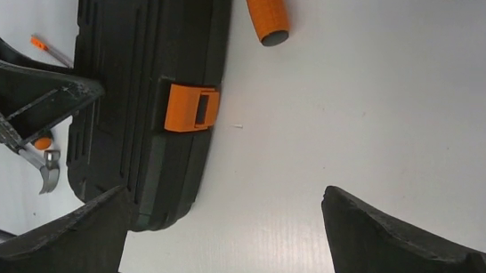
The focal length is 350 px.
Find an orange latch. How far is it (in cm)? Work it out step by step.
Position in the image: (192, 106)
Opposite edges: (189, 131), (195, 87)
Span in the image = √((195 - 189)² + (131 - 87)²) = 44 px
Physical span ≈ 3.5 cm
Depth = focal length × physical span / span in the image = 350 × 3.5 / 44 = 27.8 cm
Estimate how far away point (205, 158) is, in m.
0.321
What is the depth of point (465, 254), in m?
0.077
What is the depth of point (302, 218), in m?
0.277
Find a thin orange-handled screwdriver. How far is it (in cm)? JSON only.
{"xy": [267, 6], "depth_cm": 25.0}
